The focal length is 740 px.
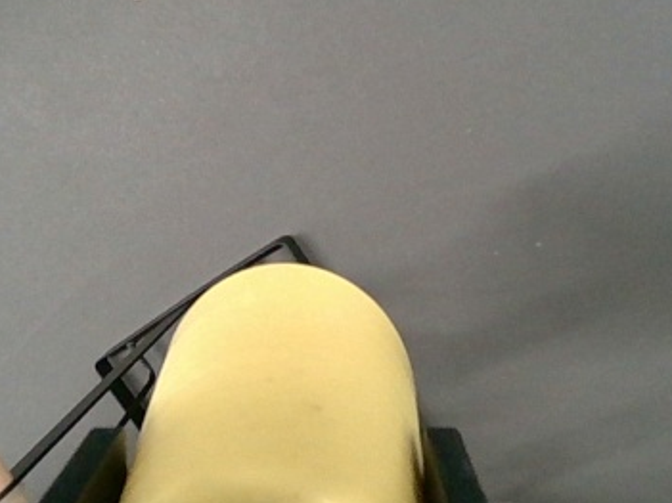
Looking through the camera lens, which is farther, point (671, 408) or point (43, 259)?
point (43, 259)

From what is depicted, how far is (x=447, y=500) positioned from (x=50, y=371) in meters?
0.334

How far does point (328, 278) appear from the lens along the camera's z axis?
19.4 centimetres

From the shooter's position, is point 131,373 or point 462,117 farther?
point 131,373

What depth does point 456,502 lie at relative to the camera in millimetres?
129

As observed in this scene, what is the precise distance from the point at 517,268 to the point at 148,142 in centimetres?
19.1

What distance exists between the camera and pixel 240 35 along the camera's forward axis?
34.5cm

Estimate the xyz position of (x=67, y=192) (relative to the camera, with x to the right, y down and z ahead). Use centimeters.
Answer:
(-14.0, -3.1, 38.1)

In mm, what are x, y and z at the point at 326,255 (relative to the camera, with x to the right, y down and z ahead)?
(-5, 2, 368)

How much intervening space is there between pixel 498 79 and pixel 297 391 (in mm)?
229

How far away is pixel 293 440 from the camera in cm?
13.2

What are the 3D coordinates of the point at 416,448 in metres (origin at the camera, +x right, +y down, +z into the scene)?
(0.017, 0.041, 0.159)

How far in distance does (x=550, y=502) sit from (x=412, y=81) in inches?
8.74

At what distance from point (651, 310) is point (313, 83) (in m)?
0.190

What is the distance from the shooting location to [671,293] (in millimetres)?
347

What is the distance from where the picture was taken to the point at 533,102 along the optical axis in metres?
0.333

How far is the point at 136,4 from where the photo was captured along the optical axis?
0.349m

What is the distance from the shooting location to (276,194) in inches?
14.32

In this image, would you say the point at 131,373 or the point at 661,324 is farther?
the point at 131,373

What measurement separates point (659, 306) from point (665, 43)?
120 millimetres

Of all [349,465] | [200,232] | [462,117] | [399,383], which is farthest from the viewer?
[200,232]

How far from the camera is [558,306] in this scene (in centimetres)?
35.7

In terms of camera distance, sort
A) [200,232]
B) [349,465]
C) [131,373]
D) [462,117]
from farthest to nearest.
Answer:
1. [131,373]
2. [200,232]
3. [462,117]
4. [349,465]
